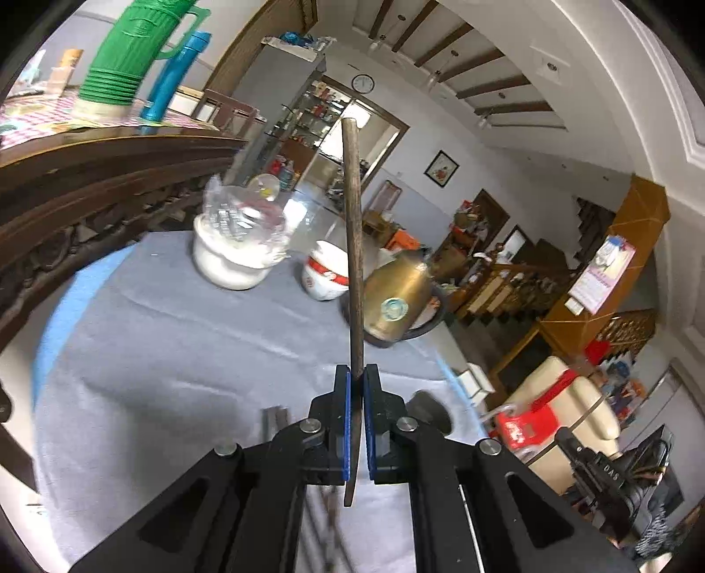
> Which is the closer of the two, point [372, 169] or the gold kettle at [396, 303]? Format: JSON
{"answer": "gold kettle at [396, 303]"}
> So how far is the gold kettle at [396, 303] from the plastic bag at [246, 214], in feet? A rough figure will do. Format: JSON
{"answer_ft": 1}
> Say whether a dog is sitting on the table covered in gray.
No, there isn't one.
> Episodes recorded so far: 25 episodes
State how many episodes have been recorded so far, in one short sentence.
So far, 25 episodes have been recorded.
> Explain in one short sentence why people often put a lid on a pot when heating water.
A lid traps heat and steam, so the water boils sooner and less energy is wasted.
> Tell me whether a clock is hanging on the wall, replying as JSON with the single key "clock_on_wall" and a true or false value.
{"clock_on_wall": true}
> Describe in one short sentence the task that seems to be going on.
A gripper is holding a thin wooden stick upright over a table, perhaps to move it or put it down.
